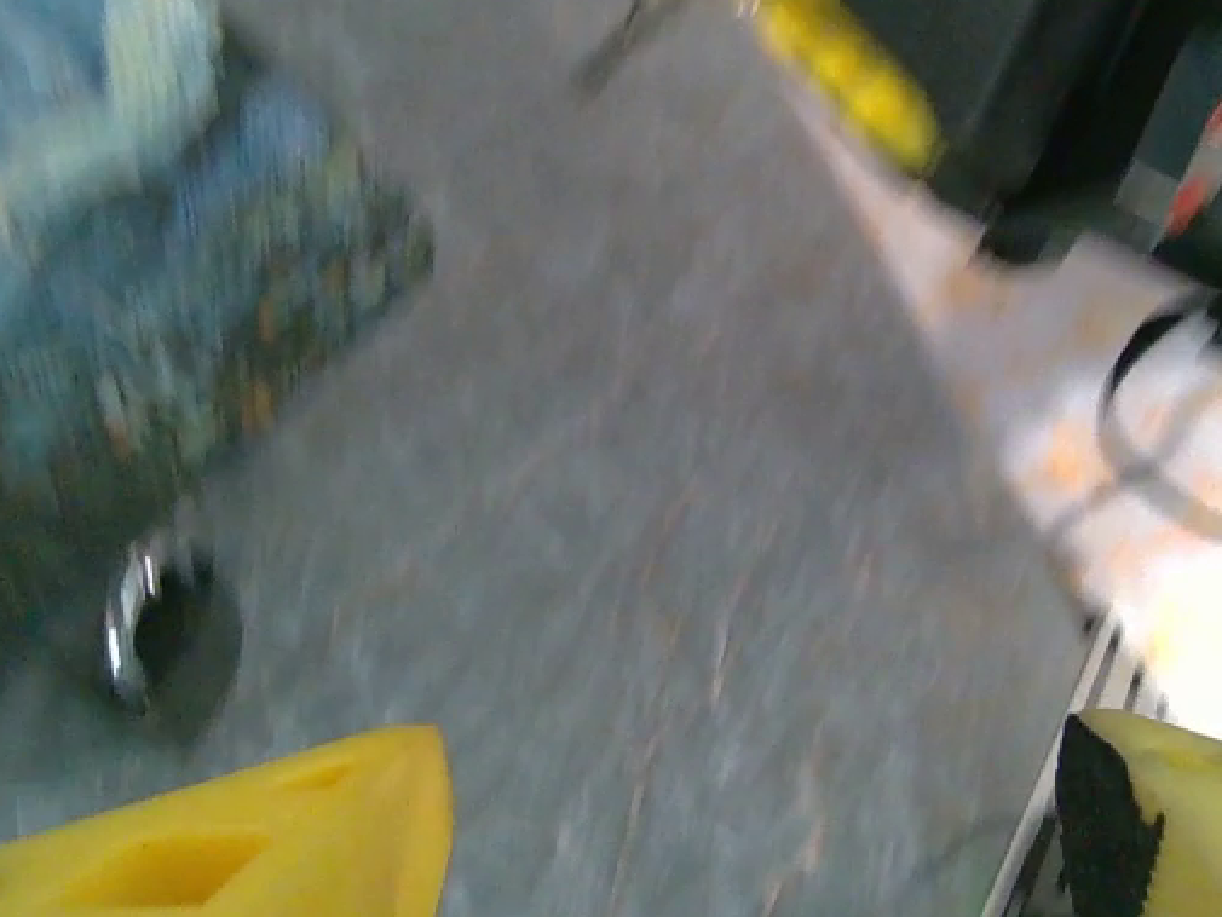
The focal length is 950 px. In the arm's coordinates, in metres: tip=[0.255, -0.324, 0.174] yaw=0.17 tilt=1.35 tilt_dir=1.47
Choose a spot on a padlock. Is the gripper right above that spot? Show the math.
Padlock: pixel (170, 639)
Going straight down, the gripper lands: below the image
Gap right in the image ≈ -0.018 m
Gap up in the image ≈ 0.066 m
Image right, in the arm's axes = (cos(yaw), sin(yaw)) = (cos(0.17), sin(0.17)) = (0.986, 0.169)
Image up, in the arm's axes = (-sin(yaw), cos(yaw)) = (-0.169, 0.986)
Move = gap right × image right + gap up × image up = -0.018 × (0.986, 0.169) + 0.066 × (-0.169, 0.986) = (-0.029, 0.062) m
Goal = tip + move = (0.255, -0.324) + (-0.029, 0.062) = (0.226, -0.262) m
Distance to move = √((-0.029)² + 0.062²) = 0.068 m
Lined up (within 0.02 m)? 0.068 ≥ 0.02, so no
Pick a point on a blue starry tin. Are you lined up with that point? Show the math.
Blue starry tin: pixel (158, 264)
Going straight down, the gripper lands: below the image
Gap right in the image ≈ -0.063 m
Gap up in the image ≈ 0.086 m
Image right, in the arm's axes = (cos(yaw), sin(yaw)) = (cos(0.17), sin(0.17)) = (0.986, 0.169)
Image up, in the arm's axes = (-sin(yaw), cos(yaw)) = (-0.169, 0.986)
Move = gap right × image right + gap up × image up = -0.063 × (0.986, 0.169) + 0.086 × (-0.169, 0.986) = (-0.077, 0.074) m
Goal = tip + move = (0.255, -0.324) + (-0.077, 0.074) = (0.178, -0.250) m
Distance to move = √((-0.077)² + 0.074²) = 0.107 m
Lined up (within 0.02 m)? 0.107 ≥ 0.02, so no
